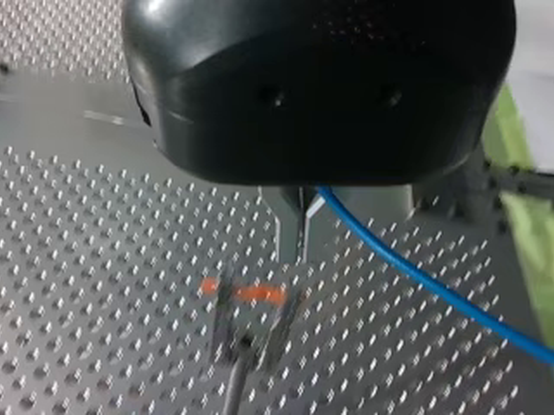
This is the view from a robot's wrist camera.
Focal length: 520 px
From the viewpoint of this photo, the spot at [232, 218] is 441 mm away.
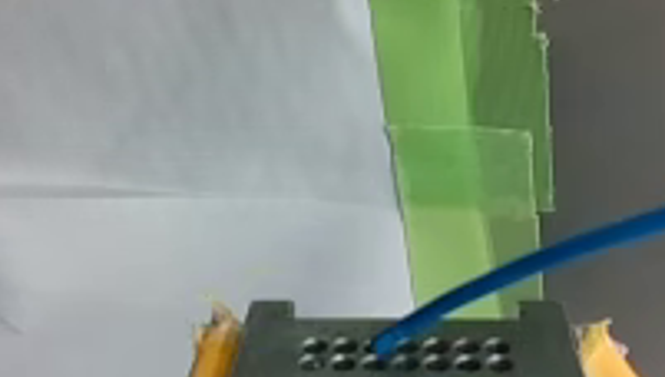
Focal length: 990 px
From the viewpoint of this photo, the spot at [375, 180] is 280 mm away.
